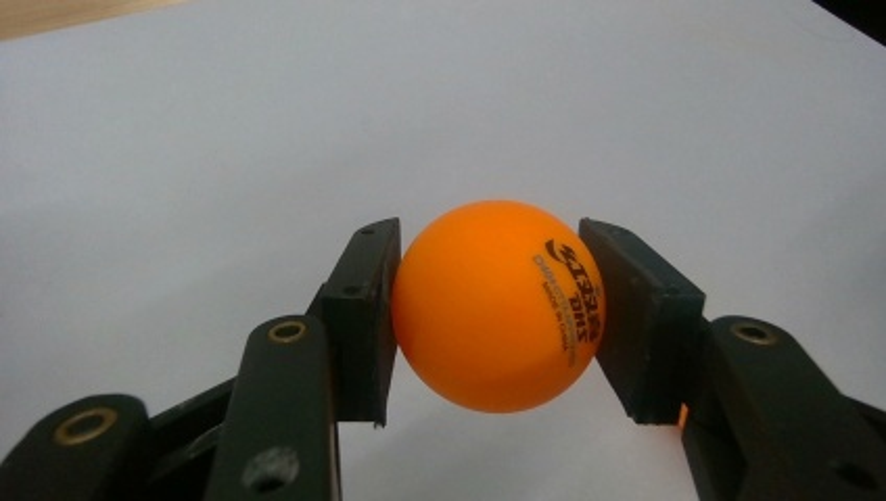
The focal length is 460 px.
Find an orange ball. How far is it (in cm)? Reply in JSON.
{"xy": [500, 303], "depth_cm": 7.9}
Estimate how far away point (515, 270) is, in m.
0.081
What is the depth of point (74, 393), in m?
0.154
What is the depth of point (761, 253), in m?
0.231
